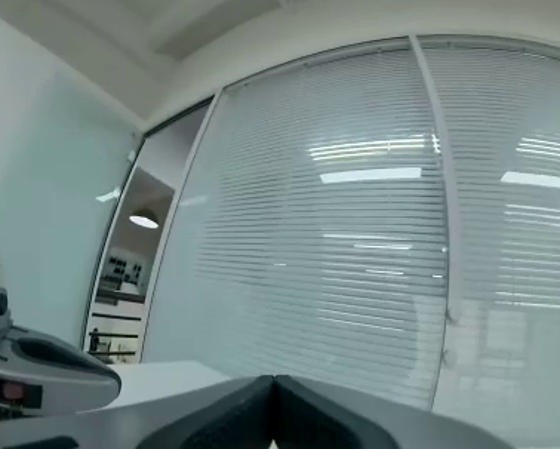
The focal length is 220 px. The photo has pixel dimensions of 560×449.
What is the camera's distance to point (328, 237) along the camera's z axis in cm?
63.3

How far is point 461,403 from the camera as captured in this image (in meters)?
0.303

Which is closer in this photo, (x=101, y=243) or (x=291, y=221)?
(x=291, y=221)

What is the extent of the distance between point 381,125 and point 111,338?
11.637 feet

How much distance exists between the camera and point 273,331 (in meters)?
0.586

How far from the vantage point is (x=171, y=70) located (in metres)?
2.058

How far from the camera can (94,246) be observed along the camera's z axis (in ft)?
4.540

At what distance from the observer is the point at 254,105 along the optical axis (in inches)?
43.86

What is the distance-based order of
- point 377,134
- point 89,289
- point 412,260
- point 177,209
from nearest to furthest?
point 412,260 < point 377,134 < point 177,209 < point 89,289

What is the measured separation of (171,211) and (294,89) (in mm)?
837

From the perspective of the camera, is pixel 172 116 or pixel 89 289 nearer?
pixel 89 289

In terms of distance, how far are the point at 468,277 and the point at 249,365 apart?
2.058ft

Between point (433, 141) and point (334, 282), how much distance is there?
517 mm

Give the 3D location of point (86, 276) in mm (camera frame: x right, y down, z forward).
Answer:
(-1403, 317, 1277)

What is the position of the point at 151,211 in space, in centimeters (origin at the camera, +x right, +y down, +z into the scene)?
(-242.0, -32.0, 393.4)

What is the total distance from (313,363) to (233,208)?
0.620 m

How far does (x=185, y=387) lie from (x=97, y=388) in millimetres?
473

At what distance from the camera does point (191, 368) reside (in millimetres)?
605

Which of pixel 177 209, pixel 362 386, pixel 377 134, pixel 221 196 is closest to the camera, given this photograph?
pixel 362 386

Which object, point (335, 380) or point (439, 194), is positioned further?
point (439, 194)

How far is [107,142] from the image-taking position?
1.620m

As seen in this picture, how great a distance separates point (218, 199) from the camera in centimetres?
93.2

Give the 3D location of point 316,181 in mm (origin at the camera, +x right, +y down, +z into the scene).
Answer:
(118, -142, 735)
